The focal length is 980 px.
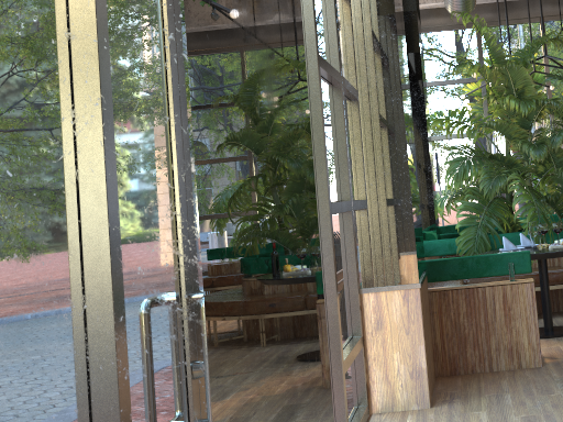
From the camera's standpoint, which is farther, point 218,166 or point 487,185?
point 487,185

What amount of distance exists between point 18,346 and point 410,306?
499cm

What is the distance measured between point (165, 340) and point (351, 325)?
16.2 feet

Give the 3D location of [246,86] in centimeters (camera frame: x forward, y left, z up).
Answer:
(170, 6, 21)

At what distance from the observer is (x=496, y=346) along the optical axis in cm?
713

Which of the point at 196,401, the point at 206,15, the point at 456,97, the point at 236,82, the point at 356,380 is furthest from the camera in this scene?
the point at 456,97

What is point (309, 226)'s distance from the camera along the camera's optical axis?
223cm

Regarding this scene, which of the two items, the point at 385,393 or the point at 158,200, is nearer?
the point at 158,200

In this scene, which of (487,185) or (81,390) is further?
(487,185)

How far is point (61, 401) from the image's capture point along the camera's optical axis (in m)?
1.39

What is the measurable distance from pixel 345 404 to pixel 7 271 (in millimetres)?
4066

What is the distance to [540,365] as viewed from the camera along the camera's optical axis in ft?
23.2

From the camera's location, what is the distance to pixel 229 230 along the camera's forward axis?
4.96 feet

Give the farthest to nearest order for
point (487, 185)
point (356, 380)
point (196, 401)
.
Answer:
1. point (487, 185)
2. point (356, 380)
3. point (196, 401)

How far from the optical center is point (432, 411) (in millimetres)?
6134

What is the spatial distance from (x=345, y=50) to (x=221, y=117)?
16.0ft

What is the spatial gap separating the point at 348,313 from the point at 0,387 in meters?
4.80

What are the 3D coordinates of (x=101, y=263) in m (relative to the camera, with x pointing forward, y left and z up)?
(1.38, 0.23, -0.07)

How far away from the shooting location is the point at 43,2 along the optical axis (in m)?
1.39

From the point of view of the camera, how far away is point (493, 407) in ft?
19.8

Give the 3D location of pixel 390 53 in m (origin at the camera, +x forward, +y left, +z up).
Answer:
(6.23, -0.69, 1.01)

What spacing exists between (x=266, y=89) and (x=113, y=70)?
21.1 inches

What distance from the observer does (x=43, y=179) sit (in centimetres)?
139
